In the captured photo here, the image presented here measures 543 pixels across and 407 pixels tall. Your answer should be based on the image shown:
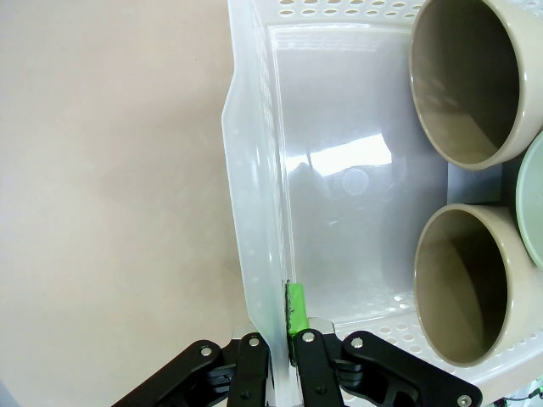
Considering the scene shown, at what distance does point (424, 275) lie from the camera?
165 millimetres

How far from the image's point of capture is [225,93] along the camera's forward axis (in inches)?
6.45

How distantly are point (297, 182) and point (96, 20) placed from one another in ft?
0.556

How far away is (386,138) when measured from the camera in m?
0.167

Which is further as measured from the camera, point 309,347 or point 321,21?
point 321,21

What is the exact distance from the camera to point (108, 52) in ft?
0.512

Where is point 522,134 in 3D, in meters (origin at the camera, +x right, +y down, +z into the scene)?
(0.097, -0.029, 0.088)

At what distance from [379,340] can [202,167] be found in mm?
131

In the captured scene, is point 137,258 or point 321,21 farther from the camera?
point 137,258

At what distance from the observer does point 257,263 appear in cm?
10.1

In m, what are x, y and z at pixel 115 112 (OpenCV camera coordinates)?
(-0.096, -0.059, 0.166)

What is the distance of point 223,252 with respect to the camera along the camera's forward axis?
18.9 centimetres

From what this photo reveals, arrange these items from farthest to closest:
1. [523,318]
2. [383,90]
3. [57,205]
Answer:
[57,205], [383,90], [523,318]

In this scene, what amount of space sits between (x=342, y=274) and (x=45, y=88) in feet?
0.784

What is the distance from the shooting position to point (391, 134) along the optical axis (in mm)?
166

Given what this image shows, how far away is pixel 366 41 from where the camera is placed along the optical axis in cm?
15.3

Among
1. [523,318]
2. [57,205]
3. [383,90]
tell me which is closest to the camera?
[523,318]

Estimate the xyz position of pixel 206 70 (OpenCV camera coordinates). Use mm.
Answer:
(-37, -78, 161)

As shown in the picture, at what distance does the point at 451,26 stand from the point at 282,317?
162 millimetres

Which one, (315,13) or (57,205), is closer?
(315,13)

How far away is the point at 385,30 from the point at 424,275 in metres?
0.148

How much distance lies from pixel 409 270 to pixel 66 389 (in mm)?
354

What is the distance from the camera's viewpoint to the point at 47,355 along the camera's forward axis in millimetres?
224
